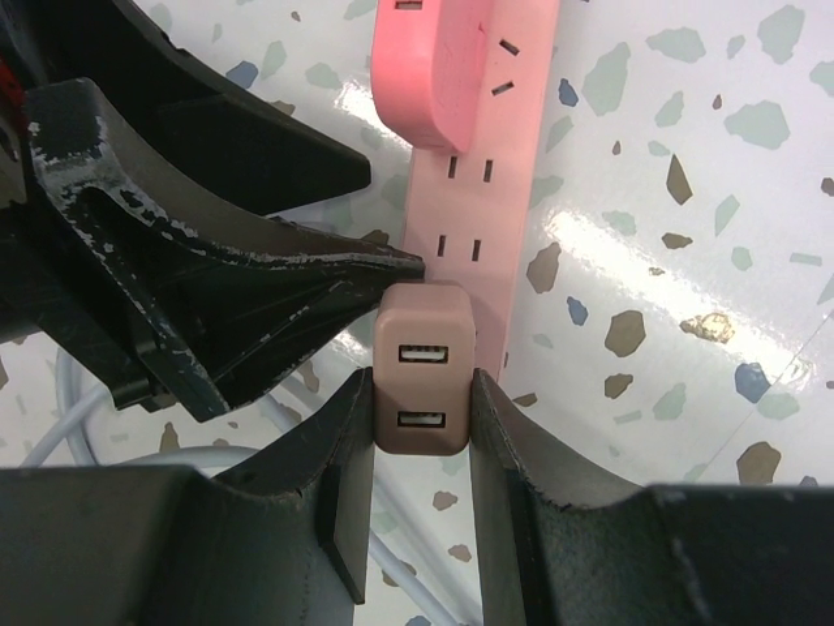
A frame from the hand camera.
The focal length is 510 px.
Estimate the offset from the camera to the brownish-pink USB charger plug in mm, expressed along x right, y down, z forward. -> (-1, 13, 129)
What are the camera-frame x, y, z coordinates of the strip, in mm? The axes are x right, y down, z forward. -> (22, -52, 178)
